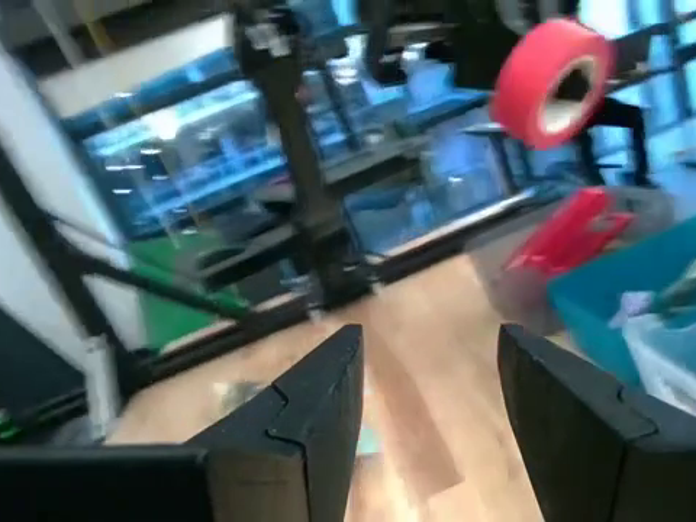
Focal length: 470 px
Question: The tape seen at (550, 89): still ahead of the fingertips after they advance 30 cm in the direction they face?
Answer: no

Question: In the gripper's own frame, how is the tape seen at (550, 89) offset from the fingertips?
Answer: right by 6.6 cm; up by 5.4 cm; forward by 14.9 cm

